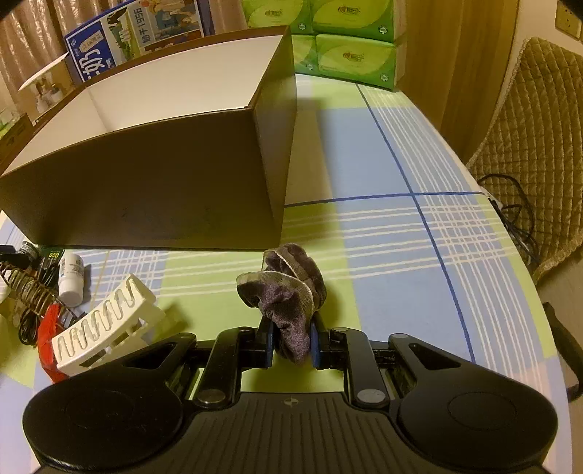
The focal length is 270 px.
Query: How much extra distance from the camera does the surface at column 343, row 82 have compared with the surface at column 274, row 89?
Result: approximately 221 millimetres
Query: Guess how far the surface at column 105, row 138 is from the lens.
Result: approximately 120 millimetres
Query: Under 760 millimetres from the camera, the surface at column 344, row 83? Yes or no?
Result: yes
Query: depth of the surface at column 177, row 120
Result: approximately 114 millimetres
